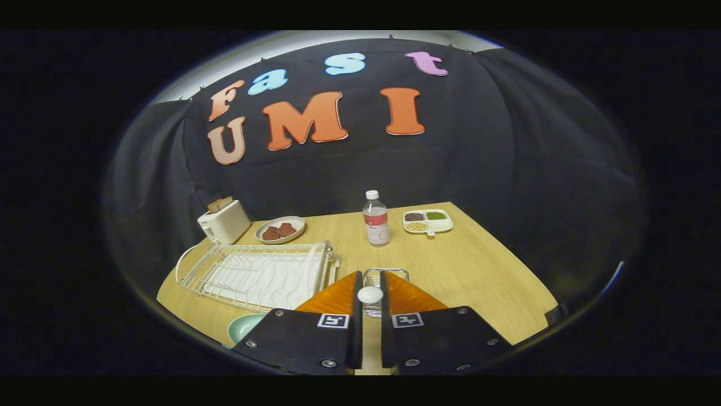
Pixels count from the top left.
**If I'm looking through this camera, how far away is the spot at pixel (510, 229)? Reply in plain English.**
The spot at pixel (510, 229) appears at a camera distance of 764 mm.

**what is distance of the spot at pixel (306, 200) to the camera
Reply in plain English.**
The camera sees the spot at pixel (306, 200) at a depth of 778 mm.

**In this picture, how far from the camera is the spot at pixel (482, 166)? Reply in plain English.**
Along the camera's viewing axis, the spot at pixel (482, 166) is 664 mm out.

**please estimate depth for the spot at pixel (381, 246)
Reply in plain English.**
The estimated depth of the spot at pixel (381, 246) from the camera is 503 mm.

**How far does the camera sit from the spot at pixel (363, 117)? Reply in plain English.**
The camera sees the spot at pixel (363, 117) at a depth of 598 mm.

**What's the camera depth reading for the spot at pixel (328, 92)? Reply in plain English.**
The range from the camera to the spot at pixel (328, 92) is 545 mm.

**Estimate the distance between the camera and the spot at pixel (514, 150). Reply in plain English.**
Along the camera's viewing axis, the spot at pixel (514, 150) is 590 mm out.

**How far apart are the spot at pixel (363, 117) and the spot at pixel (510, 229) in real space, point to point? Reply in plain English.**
The spot at pixel (363, 117) and the spot at pixel (510, 229) sit about 952 mm from each other.

